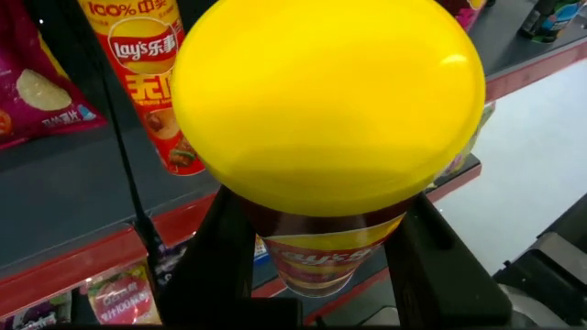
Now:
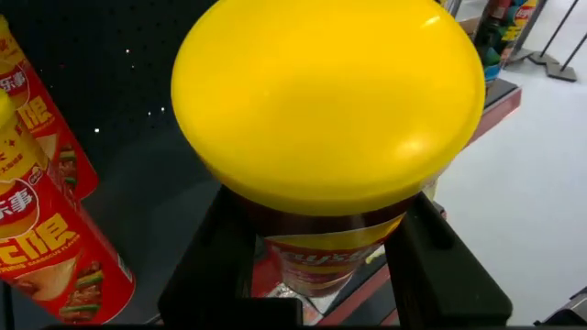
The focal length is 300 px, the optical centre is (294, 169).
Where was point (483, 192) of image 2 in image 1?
[523, 162]
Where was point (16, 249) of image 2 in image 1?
[157, 86]
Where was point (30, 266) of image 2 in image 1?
[162, 104]
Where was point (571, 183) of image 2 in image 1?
out of view
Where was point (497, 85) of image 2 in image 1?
[568, 31]
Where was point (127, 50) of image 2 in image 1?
out of view
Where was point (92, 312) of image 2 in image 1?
[189, 160]
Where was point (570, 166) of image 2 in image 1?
out of view
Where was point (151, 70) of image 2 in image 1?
out of view
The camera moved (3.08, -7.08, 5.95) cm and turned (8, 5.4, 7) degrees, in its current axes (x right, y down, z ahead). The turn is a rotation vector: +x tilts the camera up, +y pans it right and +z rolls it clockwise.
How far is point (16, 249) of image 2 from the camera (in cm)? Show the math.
In image 1: (157, 86)
Lens distortion: small
Without the rotation = (157, 86) rotated by (-8, -5.4, -7) degrees = (118, 146)
Parallax in y = 146 − 249 = -103 px
Pixels from centre = 146 − 169 = -23 px
Depth = (focal length × move down − pixels from centre × move ahead) / parallax = (300 × (-7.08) − (-23) × 5.95) / (-103) = (-2124 − (-136.85)) / (-103) = -1987.15 / (-103) = 19.3 cm
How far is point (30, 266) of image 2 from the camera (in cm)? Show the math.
In image 1: (162, 104)
Lens distortion: small
Without the rotation = (162, 104) rotated by (-8, -5.4, -7) degrees = (125, 163)
Parallax in y = 163 − 266 = -103 px
Pixels from centre = 163 − 169 = -6 px
Depth = (focal length × move down − pixels from centre × move ahead) / parallax = (300 × (-7.08) − (-6) × 5.95) / (-103) = (-2124 − (-35.7)) / (-103) = -2088.3 / (-103) = 20.3 cm
